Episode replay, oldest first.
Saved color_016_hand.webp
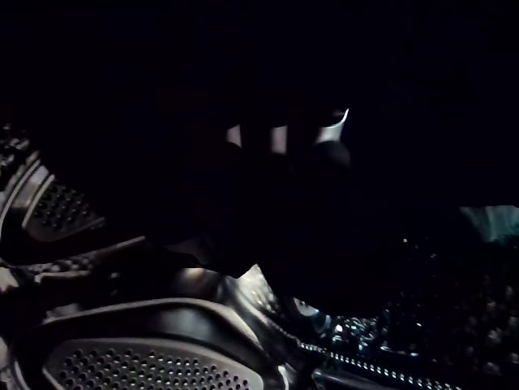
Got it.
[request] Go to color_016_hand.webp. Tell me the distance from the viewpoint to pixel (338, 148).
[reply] around 7.6 centimetres
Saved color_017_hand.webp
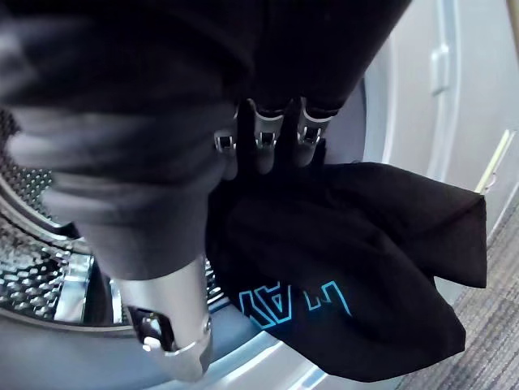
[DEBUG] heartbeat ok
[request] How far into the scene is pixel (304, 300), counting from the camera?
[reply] around 25.0 centimetres
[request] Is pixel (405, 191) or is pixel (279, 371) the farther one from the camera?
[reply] pixel (279, 371)
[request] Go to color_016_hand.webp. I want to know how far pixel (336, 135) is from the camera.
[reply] around 7.4 centimetres
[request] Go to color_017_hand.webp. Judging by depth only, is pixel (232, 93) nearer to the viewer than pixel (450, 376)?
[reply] yes
